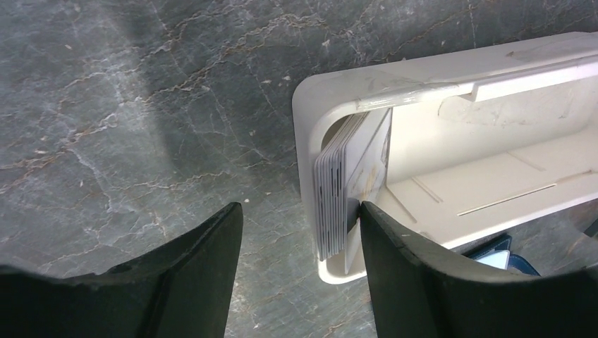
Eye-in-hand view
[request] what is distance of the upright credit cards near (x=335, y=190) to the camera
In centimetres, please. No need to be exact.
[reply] The upright credit cards near (x=335, y=190) sits about 12 centimetres away.
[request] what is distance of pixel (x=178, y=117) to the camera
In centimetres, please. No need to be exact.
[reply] Pixel (x=178, y=117) sits about 15 centimetres away.
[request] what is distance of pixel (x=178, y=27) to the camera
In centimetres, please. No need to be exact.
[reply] Pixel (x=178, y=27) sits about 13 centimetres away.
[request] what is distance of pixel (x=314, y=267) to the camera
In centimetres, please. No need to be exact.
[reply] Pixel (x=314, y=267) sits about 24 centimetres away.
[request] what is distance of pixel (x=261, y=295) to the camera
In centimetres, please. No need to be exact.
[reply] Pixel (x=261, y=295) sits about 24 centimetres away.
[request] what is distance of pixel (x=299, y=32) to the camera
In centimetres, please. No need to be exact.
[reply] Pixel (x=299, y=32) sits about 15 centimetres away.
